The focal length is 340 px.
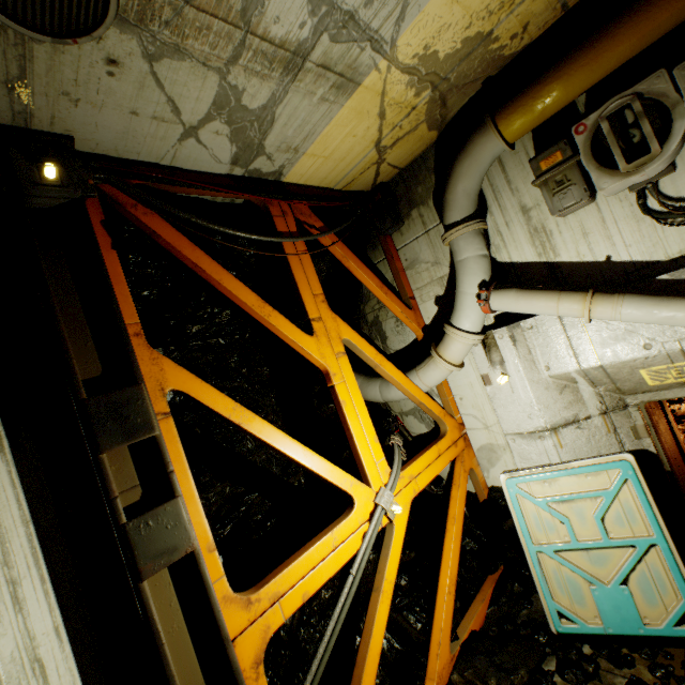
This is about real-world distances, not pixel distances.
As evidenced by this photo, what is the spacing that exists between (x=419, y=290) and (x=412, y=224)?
1.17 metres

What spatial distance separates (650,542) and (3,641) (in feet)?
20.0

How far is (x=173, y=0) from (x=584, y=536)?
680cm

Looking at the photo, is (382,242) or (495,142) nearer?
(495,142)

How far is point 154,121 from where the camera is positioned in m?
3.28

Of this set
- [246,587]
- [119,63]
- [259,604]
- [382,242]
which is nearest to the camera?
[119,63]

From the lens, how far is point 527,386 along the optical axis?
4898 millimetres

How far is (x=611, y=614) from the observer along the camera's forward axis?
4105 mm

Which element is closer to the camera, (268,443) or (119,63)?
(119,63)

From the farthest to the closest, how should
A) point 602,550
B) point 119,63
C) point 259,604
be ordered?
1. point 602,550
2. point 259,604
3. point 119,63

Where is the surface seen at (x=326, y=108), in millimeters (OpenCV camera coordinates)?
(-178, -2679, 3924)

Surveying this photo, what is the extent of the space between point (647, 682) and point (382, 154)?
7253 mm

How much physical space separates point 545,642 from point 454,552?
1407 millimetres

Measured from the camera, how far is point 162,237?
3619 mm

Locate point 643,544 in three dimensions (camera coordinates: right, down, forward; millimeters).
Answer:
(3563, 2386, 4051)

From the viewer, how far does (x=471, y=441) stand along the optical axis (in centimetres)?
618

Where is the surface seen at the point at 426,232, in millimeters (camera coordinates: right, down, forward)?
(1453, -1897, 5922)

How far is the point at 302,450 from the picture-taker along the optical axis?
395 cm

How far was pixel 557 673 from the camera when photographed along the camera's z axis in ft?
13.4

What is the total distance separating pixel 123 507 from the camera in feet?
9.39

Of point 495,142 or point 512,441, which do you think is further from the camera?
point 512,441

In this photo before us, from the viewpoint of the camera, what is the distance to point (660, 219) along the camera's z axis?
3.90 meters

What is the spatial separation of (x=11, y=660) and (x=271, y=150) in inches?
199
